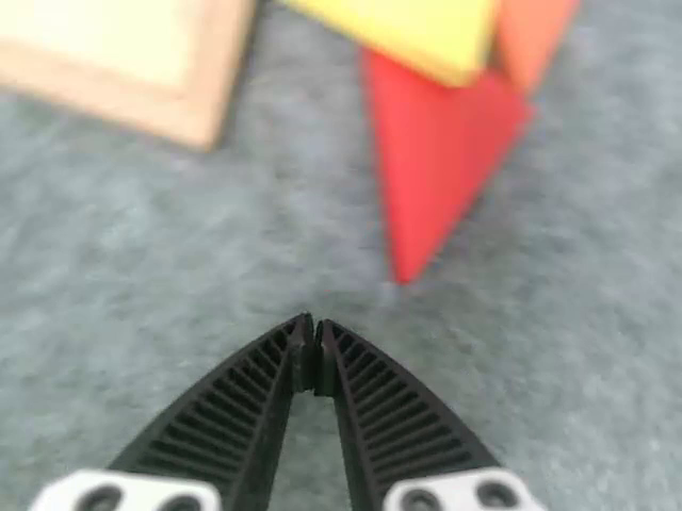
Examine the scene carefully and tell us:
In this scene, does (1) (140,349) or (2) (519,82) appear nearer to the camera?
(1) (140,349)

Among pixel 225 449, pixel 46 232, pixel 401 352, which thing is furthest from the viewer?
pixel 401 352

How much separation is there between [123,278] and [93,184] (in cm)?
2.4

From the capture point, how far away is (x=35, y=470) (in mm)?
111

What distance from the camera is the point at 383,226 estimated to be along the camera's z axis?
134 mm

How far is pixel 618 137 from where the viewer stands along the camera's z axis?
0.15 meters

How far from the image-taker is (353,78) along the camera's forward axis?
13.6cm

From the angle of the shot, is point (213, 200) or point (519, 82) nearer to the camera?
point (213, 200)

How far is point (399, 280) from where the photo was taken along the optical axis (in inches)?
4.95

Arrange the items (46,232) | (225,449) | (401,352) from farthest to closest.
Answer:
1. (401,352)
2. (46,232)
3. (225,449)

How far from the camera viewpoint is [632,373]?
15.0 cm

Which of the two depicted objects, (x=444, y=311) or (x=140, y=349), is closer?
(x=140, y=349)

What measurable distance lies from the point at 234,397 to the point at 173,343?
0.03 meters

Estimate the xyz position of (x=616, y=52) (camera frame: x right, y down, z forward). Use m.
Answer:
(0.090, -0.064, 0.156)

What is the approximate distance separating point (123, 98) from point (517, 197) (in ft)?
0.36

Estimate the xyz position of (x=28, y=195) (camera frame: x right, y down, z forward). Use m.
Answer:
(-0.072, -0.013, 0.113)

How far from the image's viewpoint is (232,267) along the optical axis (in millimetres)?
124

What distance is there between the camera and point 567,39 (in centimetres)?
15.2

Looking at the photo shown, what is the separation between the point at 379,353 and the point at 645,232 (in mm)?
105

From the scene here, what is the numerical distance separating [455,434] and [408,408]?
10mm

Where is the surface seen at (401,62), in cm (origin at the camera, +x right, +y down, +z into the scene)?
(1.7, -5.2, 13.3)

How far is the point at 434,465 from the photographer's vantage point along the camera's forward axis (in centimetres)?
8.0

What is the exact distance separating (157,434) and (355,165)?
8.3 cm
